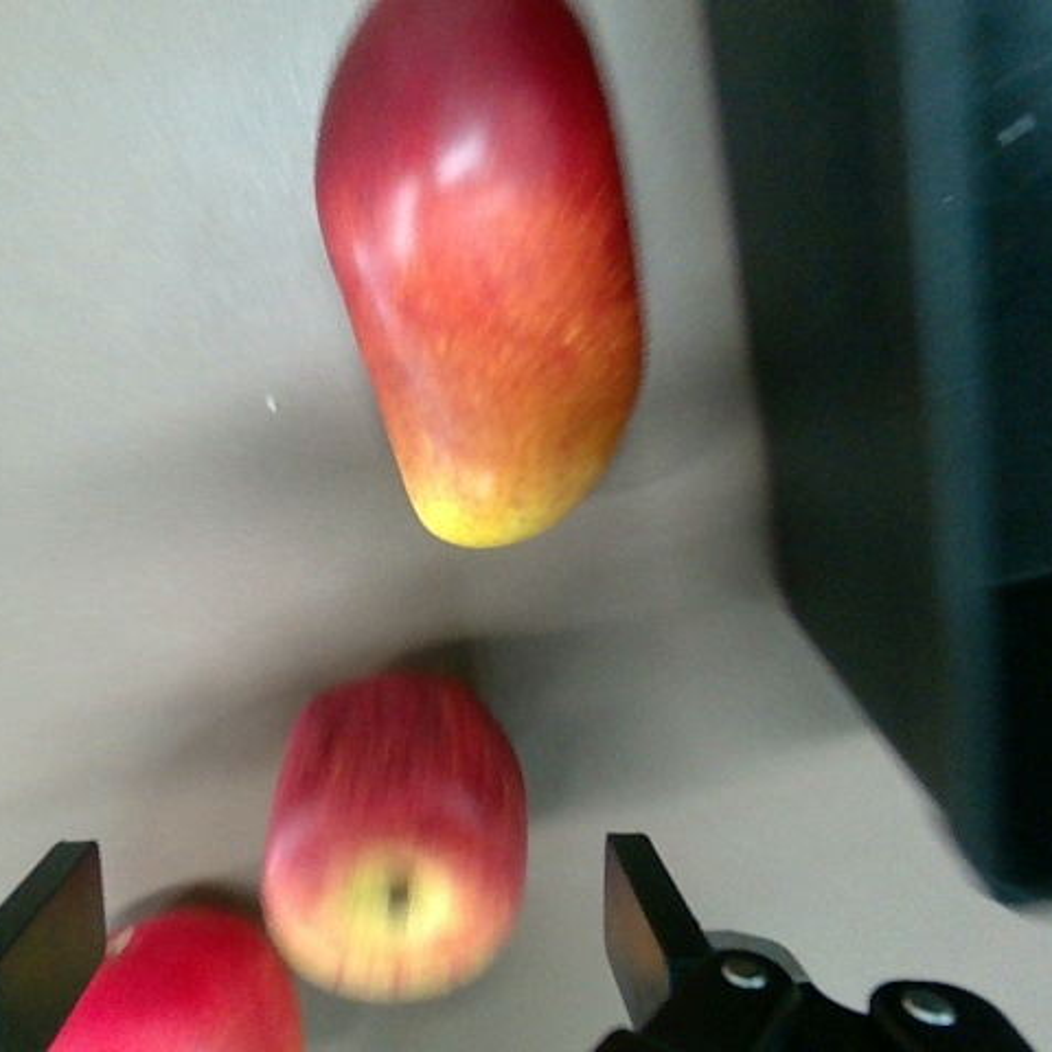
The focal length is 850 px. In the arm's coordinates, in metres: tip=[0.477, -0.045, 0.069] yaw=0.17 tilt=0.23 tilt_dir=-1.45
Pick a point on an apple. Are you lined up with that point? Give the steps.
Apple: at (393, 882)
Where the gripper would land: (364, 804)
Gap right in the image ≈ 0.005 m
Gap up in the image ≈ -0.016 m
Image right, in the arm's axes = (cos(yaw), sin(yaw)) = (cos(0.17), sin(0.17)) = (0.986, 0.169)
Image up, in the arm's axes = (-sin(yaw), cos(yaw)) = (-0.169, 0.986)
Move = gap right × image right + gap up × image up = 0.005 × (0.986, 0.169) + (-0.016) × (-0.169, 0.986) = (0.008, -0.015) m
New position = tip + move = (0.477, -0.045) + (0.008, -0.015) = (0.485, -0.060) m
Distance to move = √(0.008² + (-0.015)²) = 0.017 m
Lined up (within 0.02 m)? 0.017 < 0.02, so yes
